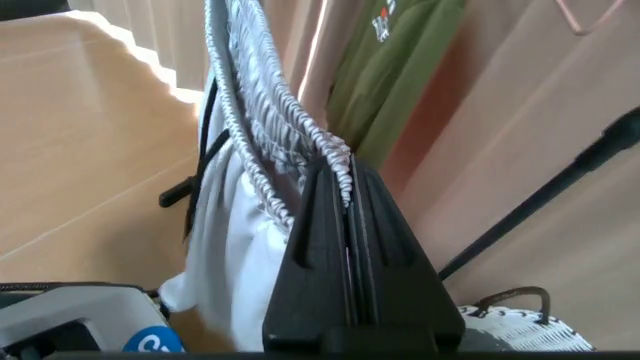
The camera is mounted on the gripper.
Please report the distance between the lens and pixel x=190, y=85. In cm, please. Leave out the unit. 120.9
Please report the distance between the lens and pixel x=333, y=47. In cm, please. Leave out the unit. 75.0
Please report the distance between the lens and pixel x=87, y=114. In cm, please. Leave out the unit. 113.9
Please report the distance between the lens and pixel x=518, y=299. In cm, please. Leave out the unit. 75.7
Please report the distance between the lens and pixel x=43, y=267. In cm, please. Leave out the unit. 84.5
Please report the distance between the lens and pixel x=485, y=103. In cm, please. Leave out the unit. 65.7
